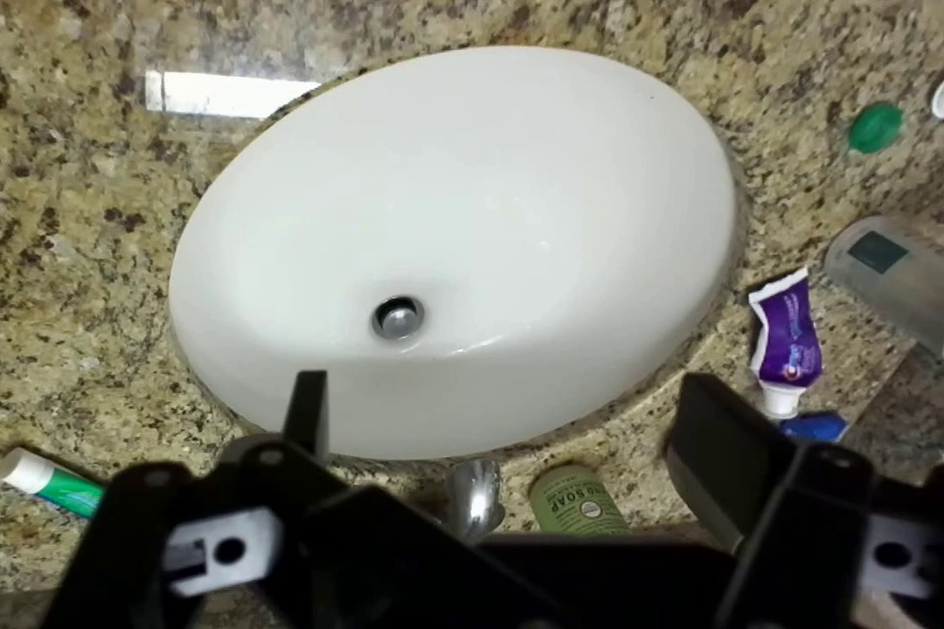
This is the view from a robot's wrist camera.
### Someone meant to say 'the right one' of the cap seen at [24, 468] and the drain seen at [397, 317], as the camera sees them, but said 'the left one' by mistake. Which did they intend, the cap seen at [24, 468] or the drain seen at [397, 317]?
the drain

### Which side of the tube seen at [785, 365] is the inner side, facing the cap seen at [24, 468], in the image, right or left?
left

### In standard pixel coordinates, does the tube seen at [785, 365] have a larger x-coordinate than the drain seen at [397, 317]?
yes

